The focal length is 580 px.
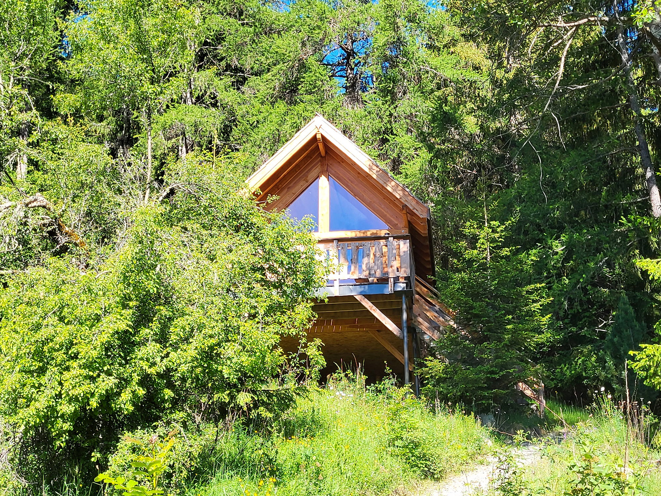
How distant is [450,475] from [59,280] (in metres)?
5.32

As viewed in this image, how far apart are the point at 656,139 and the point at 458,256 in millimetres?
6020

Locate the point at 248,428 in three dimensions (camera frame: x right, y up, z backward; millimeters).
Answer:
(-1164, -2545, -8117)

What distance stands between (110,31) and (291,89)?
8.65m

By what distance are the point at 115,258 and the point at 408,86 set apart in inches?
670

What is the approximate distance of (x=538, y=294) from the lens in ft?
42.5

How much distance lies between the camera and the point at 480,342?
11492 mm

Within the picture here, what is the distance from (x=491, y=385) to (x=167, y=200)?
7008 millimetres

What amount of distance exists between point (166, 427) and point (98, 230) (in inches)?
169

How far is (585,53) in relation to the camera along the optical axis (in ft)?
45.3

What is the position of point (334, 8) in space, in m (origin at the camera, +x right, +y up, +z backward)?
(0.17, 9.92, -23.80)

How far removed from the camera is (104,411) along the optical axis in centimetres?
599

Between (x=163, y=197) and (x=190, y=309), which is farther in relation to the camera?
(x=163, y=197)

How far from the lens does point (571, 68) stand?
1405 cm

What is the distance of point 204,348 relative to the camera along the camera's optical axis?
6281 mm

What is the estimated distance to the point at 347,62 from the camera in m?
24.7

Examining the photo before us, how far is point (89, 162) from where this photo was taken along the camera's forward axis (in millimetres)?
10000

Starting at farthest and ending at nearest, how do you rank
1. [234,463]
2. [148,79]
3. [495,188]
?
[495,188] → [148,79] → [234,463]

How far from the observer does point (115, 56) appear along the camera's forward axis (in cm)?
1378

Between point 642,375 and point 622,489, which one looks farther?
point 642,375

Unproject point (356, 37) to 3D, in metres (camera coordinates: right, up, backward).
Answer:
(1.09, 8.86, -24.25)

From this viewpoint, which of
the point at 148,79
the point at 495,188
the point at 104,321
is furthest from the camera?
the point at 495,188

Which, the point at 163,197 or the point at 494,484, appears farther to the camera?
the point at 163,197
